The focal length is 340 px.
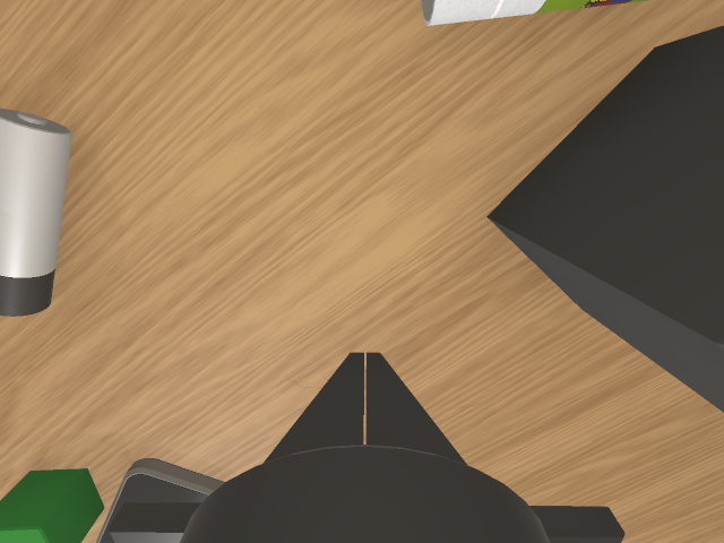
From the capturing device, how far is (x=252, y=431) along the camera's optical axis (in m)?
0.157

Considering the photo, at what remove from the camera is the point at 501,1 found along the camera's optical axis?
8.7 centimetres

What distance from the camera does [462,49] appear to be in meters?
0.105

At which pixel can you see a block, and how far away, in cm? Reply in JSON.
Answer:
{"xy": [50, 507], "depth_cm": 14.5}

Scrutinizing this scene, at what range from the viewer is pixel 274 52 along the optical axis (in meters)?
0.104

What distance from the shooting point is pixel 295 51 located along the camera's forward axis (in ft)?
0.341

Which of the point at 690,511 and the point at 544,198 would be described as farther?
the point at 690,511

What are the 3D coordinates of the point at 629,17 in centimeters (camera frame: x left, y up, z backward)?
(-8.2, 7.7, -10.3)

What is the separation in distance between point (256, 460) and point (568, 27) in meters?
0.211

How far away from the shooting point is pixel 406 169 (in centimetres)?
11.7

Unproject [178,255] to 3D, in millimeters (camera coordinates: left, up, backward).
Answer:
(69, 6, -126)

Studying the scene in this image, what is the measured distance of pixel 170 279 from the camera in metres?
0.129

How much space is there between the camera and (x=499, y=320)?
5.49 inches

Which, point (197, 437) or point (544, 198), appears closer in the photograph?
point (544, 198)

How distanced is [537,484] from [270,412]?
0.465 ft

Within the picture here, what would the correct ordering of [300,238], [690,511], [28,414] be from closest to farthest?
[300,238], [28,414], [690,511]

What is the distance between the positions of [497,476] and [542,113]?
0.551ft

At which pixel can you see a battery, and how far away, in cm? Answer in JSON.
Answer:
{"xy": [29, 208], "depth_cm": 10.4}

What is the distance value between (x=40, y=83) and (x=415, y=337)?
0.154 metres
